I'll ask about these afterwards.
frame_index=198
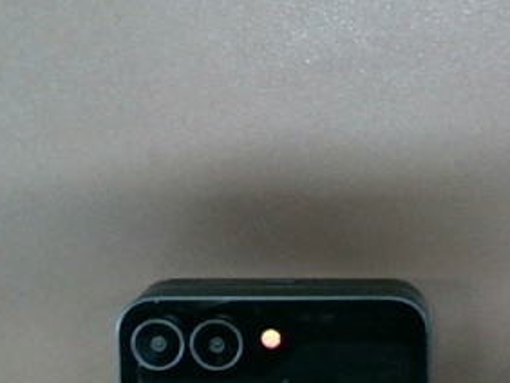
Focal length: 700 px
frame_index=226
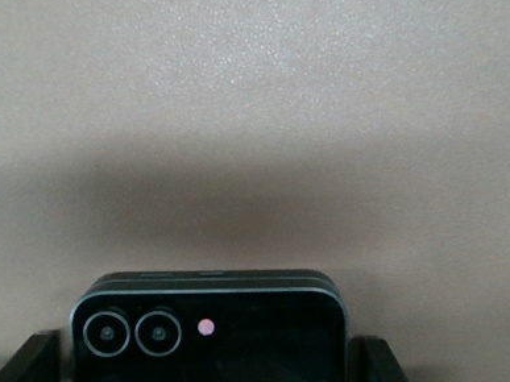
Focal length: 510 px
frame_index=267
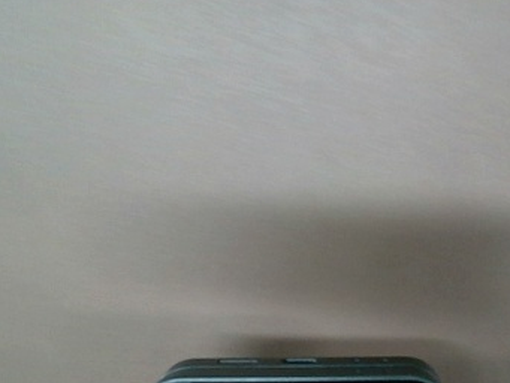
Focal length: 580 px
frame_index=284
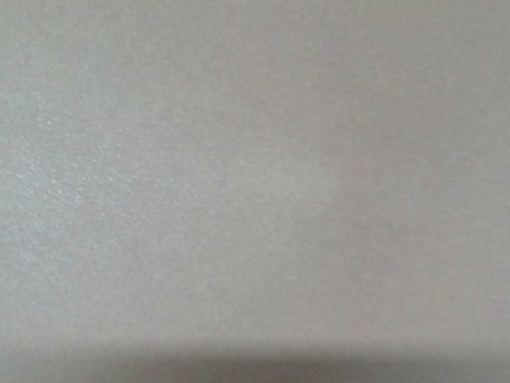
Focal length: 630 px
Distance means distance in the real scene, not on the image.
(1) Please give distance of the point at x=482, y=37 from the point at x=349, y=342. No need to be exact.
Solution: 4 inches
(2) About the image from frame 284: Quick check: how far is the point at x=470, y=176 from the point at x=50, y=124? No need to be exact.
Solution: 5 inches
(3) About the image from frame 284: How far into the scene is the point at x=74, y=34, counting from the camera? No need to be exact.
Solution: 7 inches
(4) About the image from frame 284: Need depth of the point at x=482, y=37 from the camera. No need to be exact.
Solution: 8 inches
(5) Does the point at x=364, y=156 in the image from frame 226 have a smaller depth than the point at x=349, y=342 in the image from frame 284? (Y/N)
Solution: Y
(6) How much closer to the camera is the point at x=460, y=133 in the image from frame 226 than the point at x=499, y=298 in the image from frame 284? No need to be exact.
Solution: 2 inches
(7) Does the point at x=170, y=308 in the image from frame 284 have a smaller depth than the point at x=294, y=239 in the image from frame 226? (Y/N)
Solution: N
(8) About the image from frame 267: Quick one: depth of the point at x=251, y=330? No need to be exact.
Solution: 8 inches
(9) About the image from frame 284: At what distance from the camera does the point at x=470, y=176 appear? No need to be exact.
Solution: 7 inches
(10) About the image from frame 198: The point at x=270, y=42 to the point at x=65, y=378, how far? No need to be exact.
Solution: 4 inches
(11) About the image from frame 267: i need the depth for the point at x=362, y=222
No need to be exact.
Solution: 7 inches
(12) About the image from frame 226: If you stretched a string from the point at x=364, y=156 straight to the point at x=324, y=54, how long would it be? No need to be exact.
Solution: 1 inch
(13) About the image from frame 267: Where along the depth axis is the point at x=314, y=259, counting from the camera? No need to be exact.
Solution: 7 inches
